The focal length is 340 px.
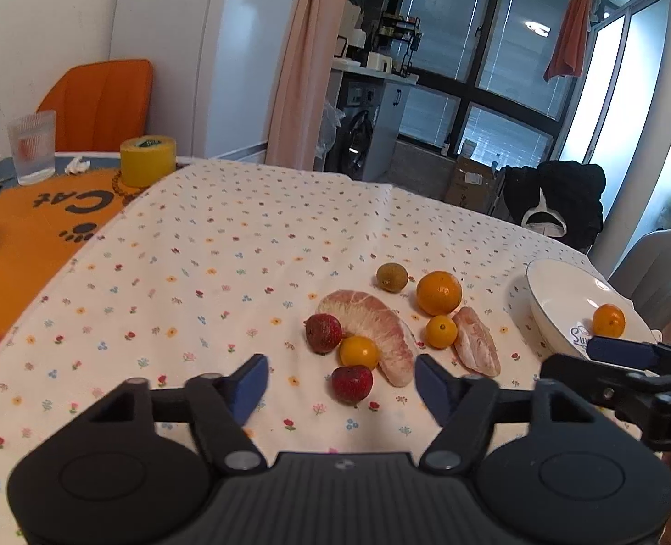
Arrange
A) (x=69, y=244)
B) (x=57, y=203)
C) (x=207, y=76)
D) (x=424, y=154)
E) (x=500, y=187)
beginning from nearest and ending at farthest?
(x=69, y=244), (x=57, y=203), (x=207, y=76), (x=500, y=187), (x=424, y=154)

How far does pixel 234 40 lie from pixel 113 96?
15.55 inches

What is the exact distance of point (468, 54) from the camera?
2192 mm

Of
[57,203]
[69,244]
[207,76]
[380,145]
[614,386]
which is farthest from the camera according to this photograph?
[380,145]

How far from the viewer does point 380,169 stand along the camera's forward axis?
2.617 metres

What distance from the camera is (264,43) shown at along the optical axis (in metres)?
0.864

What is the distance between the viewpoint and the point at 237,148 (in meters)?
1.021

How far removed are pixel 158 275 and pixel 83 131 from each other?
94.9 centimetres

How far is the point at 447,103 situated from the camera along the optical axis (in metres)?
2.469

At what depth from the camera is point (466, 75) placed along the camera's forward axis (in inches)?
90.07

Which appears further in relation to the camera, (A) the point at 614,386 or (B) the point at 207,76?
(B) the point at 207,76

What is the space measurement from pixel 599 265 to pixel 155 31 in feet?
5.859

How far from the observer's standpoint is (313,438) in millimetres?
175

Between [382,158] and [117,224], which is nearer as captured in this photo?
[117,224]

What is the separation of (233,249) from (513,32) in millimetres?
2887

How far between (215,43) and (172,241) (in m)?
0.740

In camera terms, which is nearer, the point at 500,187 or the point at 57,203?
the point at 57,203

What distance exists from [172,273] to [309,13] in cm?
112.1

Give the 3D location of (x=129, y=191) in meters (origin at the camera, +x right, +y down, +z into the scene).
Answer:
(-0.267, -0.106, 0.376)

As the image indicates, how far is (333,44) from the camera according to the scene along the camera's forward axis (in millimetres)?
1061

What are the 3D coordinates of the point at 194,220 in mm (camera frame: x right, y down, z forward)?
(-147, -55, 333)

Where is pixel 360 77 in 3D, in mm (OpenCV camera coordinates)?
(120, -1002, 1550)

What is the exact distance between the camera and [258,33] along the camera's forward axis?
0.821 meters
